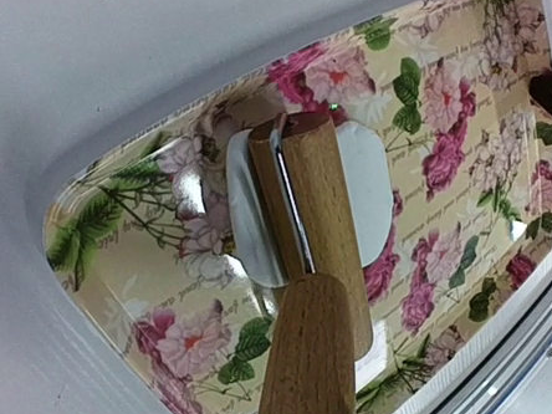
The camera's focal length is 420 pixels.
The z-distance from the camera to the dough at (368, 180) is 168 millimetres.
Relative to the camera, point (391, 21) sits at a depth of 167 millimetres.
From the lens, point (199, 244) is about 153 millimetres away.
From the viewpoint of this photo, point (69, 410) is 146 millimetres away.
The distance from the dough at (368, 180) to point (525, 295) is 237 millimetres.
